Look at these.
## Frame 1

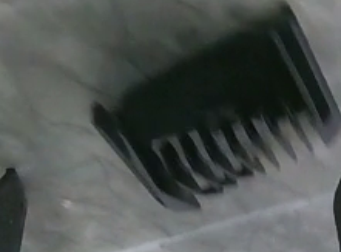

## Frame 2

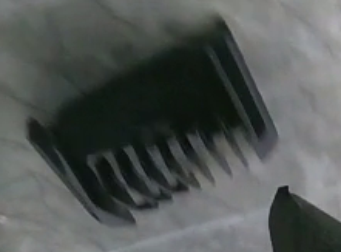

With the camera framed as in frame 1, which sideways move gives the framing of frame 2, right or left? right
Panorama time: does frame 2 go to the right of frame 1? yes
